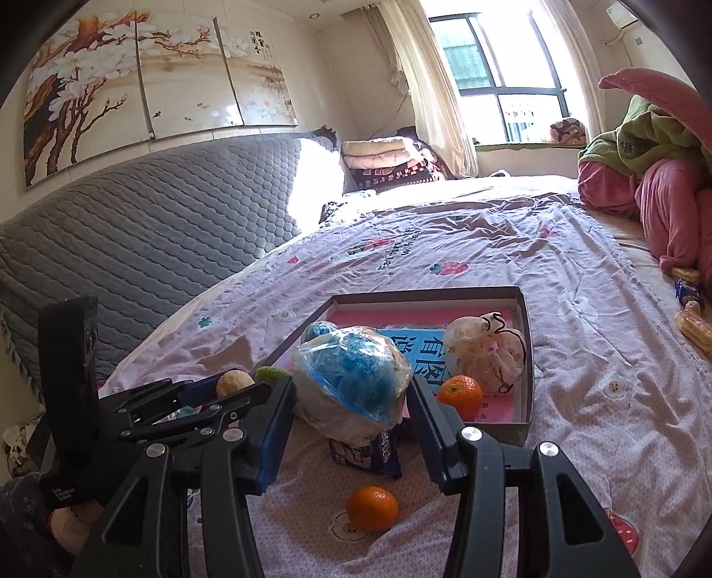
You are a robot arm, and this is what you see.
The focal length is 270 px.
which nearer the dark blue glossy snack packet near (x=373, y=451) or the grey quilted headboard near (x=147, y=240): the dark blue glossy snack packet
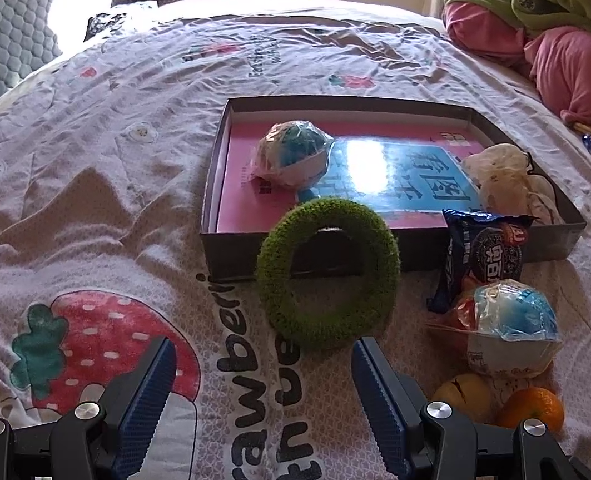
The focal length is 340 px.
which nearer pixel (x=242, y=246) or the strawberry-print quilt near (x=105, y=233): pixel (x=242, y=246)
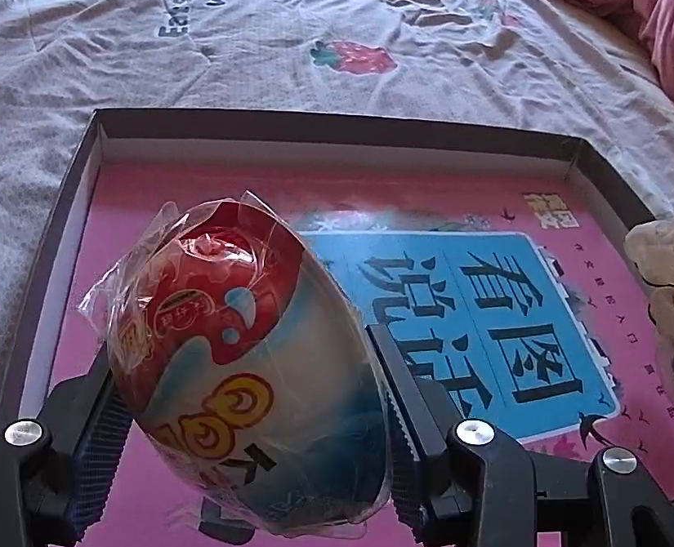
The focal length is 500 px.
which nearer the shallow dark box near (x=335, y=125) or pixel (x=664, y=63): the shallow dark box near (x=335, y=125)
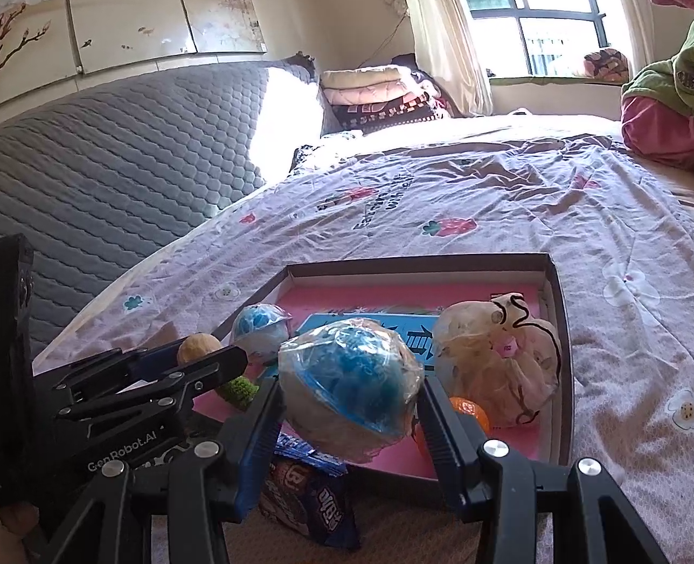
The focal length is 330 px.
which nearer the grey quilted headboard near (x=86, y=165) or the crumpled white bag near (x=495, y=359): the crumpled white bag
